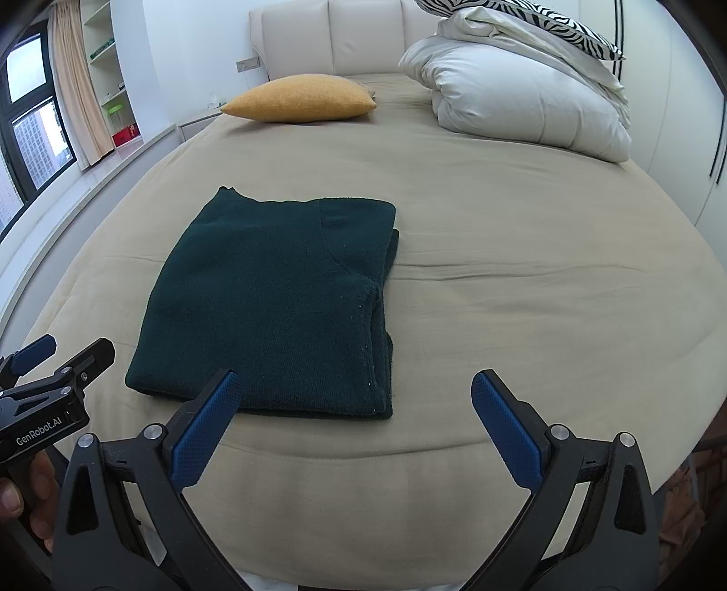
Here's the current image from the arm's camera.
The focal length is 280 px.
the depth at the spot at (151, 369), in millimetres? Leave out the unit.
178
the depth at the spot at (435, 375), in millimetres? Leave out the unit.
194
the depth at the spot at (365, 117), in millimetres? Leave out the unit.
647
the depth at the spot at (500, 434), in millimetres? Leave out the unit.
81
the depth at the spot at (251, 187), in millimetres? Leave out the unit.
406
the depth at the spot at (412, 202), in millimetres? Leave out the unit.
344
